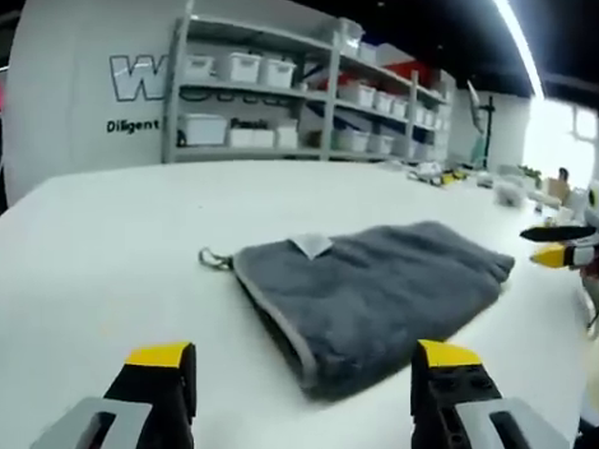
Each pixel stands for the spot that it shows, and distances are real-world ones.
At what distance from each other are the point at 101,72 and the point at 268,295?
277.5 cm

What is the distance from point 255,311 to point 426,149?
4.921 m

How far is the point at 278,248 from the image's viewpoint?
0.950 feet

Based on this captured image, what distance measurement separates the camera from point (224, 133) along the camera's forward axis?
7.747 ft

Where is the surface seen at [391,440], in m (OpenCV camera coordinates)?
(0.054, 0.126, 0.114)

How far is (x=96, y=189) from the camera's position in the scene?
1.813 ft

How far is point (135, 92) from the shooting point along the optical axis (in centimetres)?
199.1

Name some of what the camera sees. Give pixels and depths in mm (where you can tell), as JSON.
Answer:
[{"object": "white desk", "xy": [65, 265]}, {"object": "grey towel", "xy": [377, 291], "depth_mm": 226}, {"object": "pale tag", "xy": [311, 245], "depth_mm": 291}]

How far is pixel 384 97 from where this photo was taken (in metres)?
3.047

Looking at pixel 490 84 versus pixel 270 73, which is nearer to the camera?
pixel 270 73

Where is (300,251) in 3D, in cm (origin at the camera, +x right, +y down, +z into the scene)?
(0.1, 2.9, 28.4)

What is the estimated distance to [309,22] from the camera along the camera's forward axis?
2.766 m

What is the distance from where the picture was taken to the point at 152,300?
21.6 cm

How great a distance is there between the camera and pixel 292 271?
0.247m

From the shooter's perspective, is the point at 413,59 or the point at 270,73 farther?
the point at 413,59

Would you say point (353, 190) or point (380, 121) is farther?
point (380, 121)

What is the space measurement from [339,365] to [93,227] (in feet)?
1.350

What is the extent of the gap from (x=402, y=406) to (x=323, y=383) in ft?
0.186
